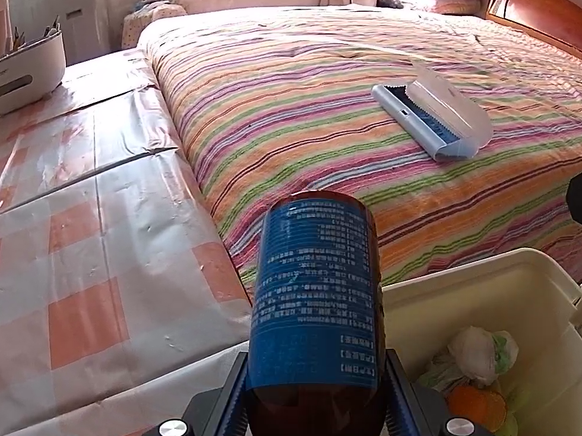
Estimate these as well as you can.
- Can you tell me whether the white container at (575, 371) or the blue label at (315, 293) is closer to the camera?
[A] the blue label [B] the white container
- [A] the blue label
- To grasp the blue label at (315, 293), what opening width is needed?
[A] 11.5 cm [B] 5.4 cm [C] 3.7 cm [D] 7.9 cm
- [C] 3.7 cm
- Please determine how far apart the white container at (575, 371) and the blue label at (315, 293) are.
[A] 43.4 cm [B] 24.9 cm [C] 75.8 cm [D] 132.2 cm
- [B] 24.9 cm
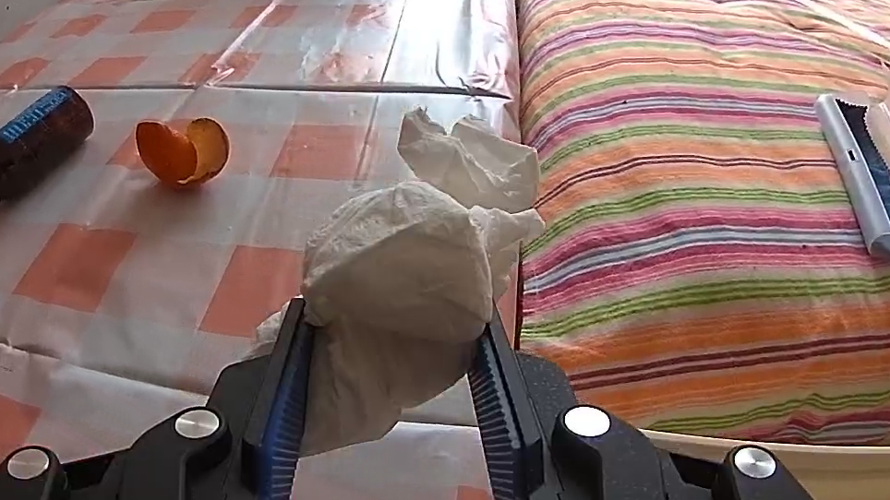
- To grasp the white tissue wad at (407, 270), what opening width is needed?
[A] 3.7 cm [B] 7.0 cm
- [A] 3.7 cm
